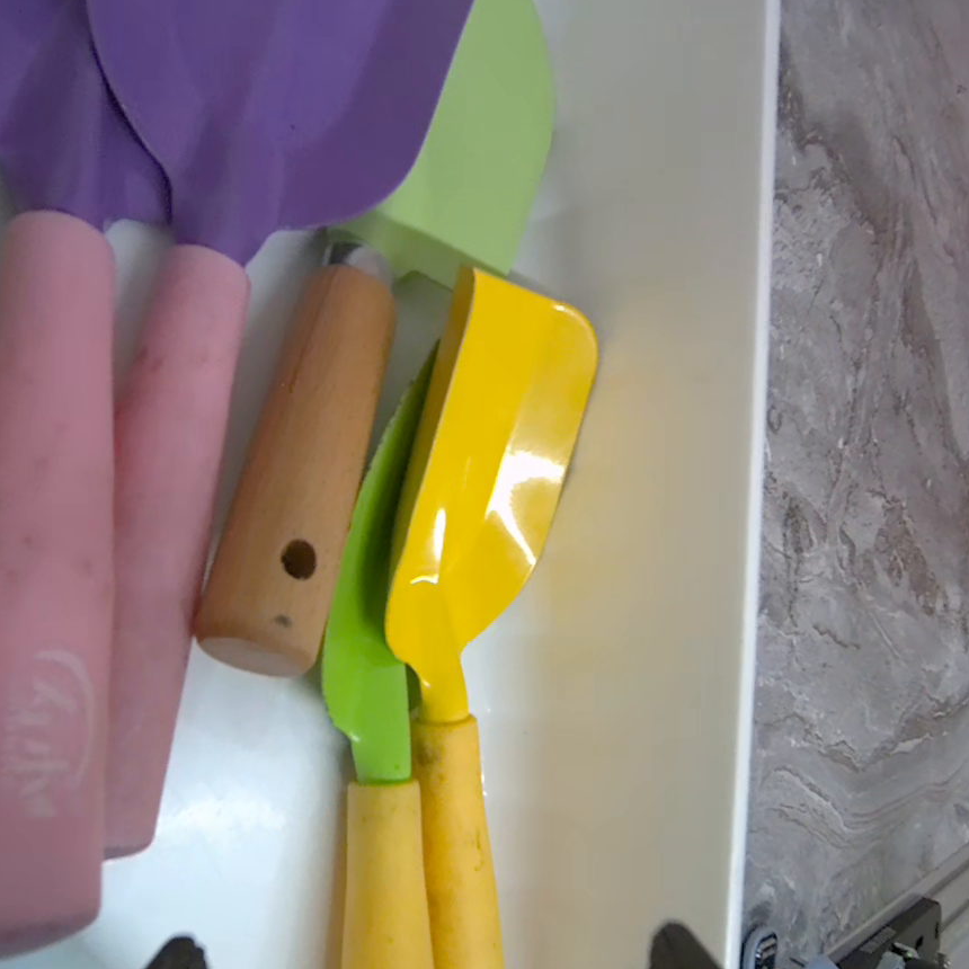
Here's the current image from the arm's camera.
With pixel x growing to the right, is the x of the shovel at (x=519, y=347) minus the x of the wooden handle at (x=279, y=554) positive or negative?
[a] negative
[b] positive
[b]
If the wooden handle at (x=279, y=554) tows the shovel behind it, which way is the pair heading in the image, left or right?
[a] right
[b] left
[b]
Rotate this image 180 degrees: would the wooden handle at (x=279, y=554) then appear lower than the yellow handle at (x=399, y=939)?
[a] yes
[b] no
[a]
